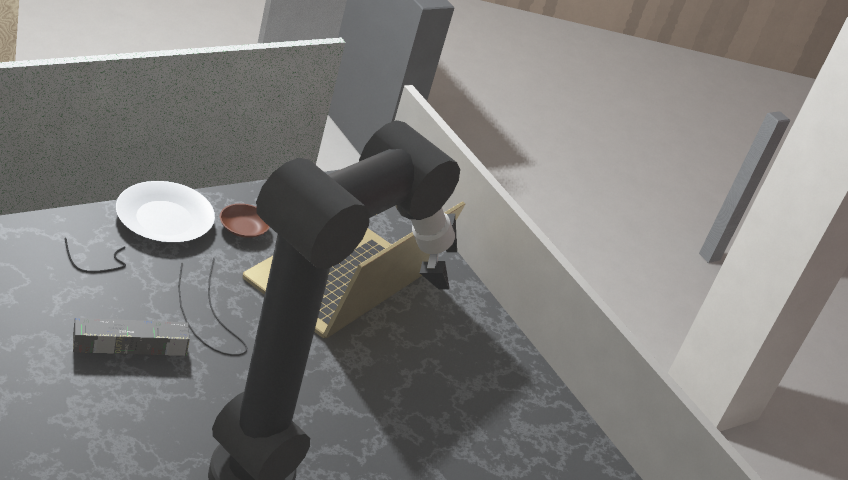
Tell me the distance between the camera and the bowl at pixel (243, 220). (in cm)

253 cm.

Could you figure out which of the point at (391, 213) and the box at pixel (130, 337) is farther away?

The point at (391, 213) is deeper.

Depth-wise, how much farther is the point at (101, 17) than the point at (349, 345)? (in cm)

The point at (101, 17) sits 246 cm further back.

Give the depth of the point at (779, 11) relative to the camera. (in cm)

Maybe 570 cm.

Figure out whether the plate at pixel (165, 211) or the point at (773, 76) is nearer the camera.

The closer one is the plate at pixel (165, 211).

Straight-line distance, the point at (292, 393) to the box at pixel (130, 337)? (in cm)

Somewhere around 41 cm.

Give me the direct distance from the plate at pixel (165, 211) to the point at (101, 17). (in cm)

253 cm

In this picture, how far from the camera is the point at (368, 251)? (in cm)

Somewhere near 254 cm.

